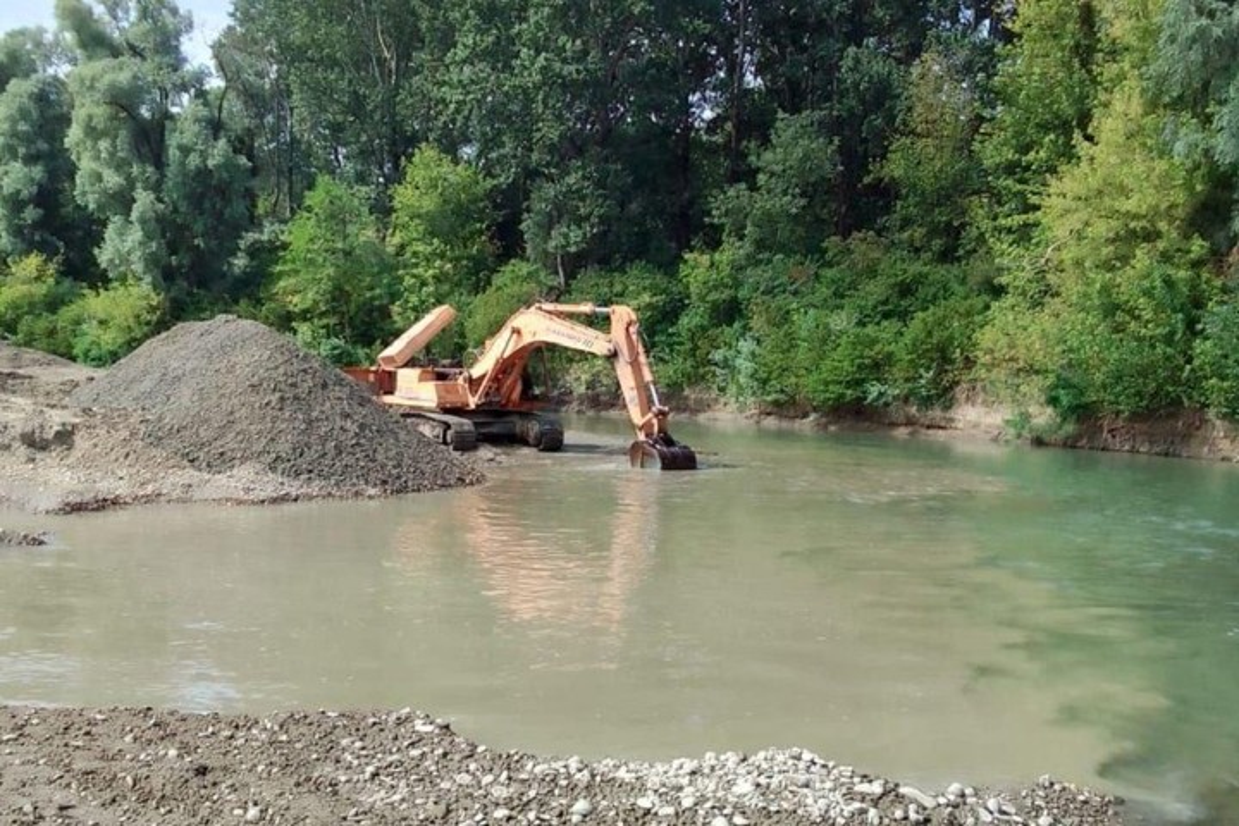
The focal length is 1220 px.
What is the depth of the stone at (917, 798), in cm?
584.4
